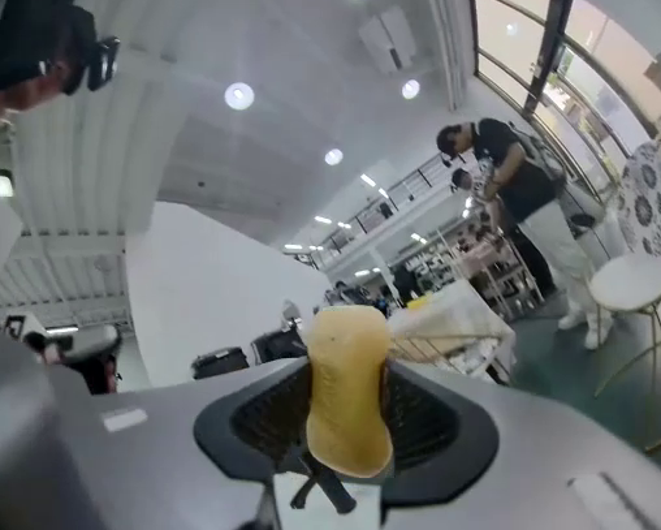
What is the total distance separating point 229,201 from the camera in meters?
6.033

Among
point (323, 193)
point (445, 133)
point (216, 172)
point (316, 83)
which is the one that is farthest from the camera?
point (323, 193)

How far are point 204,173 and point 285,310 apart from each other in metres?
4.510

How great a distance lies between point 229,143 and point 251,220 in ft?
10.690

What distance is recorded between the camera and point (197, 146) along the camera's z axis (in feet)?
13.310

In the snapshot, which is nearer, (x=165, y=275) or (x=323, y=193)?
(x=165, y=275)

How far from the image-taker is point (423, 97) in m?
4.406

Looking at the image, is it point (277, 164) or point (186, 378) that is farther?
point (277, 164)

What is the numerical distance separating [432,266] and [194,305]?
5.687 metres

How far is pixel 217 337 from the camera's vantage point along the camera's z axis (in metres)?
2.283

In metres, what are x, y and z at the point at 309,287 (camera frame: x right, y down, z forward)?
(-0.490, 0.502, 4.453)

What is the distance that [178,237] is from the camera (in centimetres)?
255.8

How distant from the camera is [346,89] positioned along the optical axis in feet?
13.270

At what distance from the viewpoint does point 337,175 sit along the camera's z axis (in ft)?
22.320

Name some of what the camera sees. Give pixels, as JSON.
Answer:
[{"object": "soap", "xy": [348, 384]}]

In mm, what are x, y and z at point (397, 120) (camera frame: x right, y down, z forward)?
(2028, -4570, 5155)

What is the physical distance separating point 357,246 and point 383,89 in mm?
4778

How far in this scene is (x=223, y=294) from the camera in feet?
8.863
